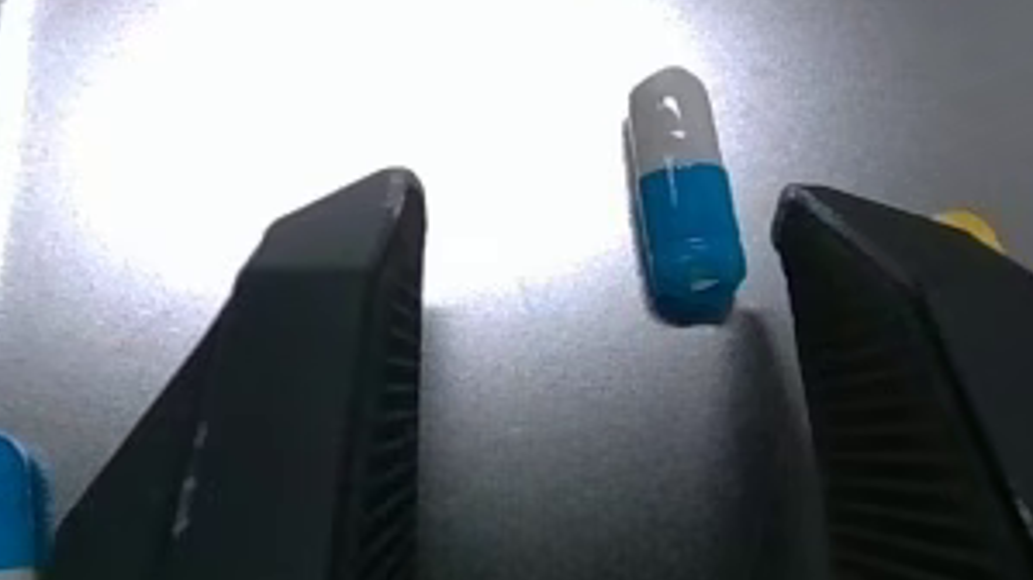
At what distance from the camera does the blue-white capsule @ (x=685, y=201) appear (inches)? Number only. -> 4.6
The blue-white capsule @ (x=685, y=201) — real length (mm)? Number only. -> 23
